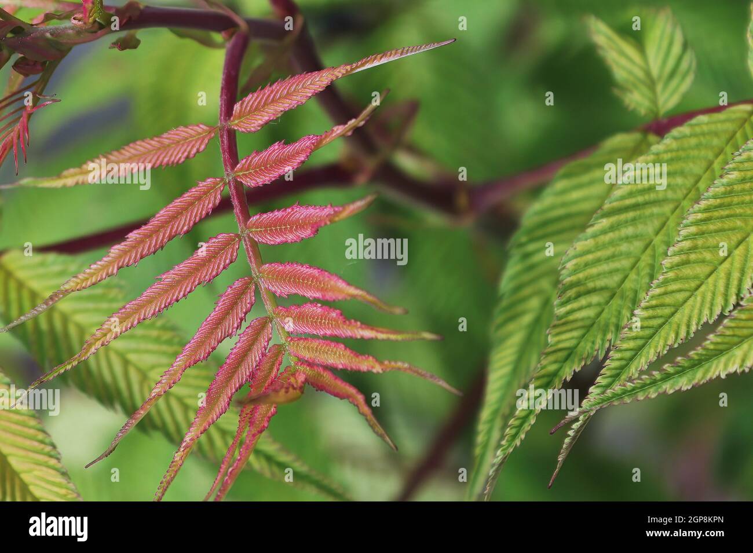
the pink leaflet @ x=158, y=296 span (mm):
40
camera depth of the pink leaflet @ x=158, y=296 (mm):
152
